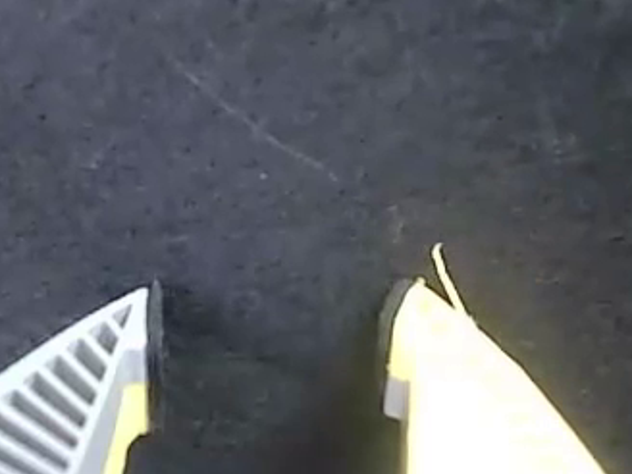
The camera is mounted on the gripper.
camera depth of the spot at (474, 99) - 135 mm.
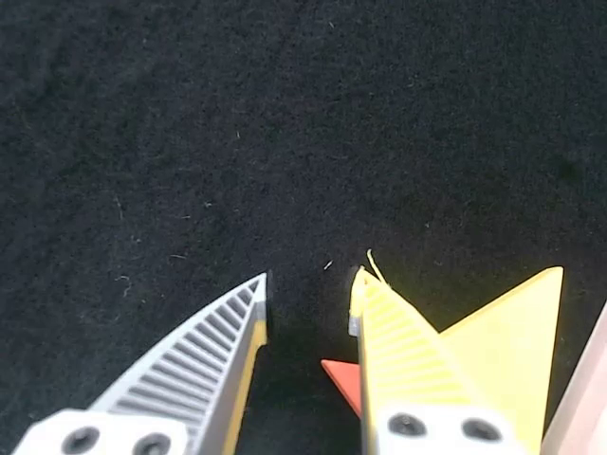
camera depth of the spot at (565, 81) - 178 mm.
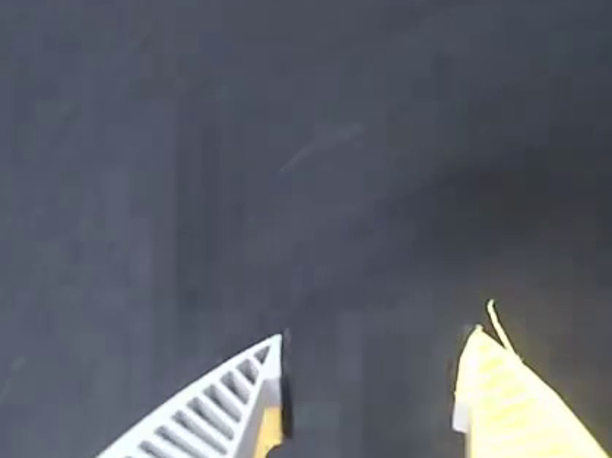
camera depth of the spot at (348, 225) - 185 mm.
